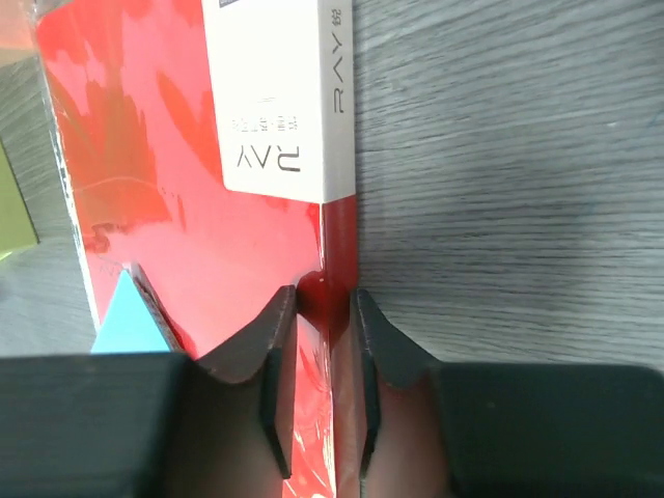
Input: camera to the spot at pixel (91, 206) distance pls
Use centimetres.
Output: 25.9 centimeters
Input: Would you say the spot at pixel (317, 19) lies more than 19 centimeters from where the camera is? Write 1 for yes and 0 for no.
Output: 0
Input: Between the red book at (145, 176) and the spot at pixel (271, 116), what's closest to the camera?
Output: The spot at pixel (271, 116)
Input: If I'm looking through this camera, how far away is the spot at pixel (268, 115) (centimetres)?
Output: 13.8 centimeters
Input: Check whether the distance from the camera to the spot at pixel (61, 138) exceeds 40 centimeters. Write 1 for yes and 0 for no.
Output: 0
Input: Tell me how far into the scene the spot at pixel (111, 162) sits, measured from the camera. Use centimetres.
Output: 22.7 centimeters
